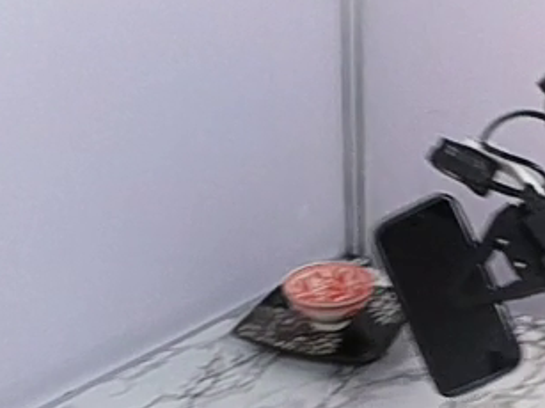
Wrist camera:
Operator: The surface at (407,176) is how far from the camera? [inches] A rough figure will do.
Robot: 37 inches.
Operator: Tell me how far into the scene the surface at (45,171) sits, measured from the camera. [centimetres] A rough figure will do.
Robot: 63 centimetres.
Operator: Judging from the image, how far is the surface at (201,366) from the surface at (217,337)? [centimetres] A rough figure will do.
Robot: 7 centimetres.
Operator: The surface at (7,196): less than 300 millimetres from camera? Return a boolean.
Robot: False
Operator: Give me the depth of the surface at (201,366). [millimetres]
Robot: 696 millimetres.
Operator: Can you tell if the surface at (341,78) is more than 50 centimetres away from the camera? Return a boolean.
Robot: True
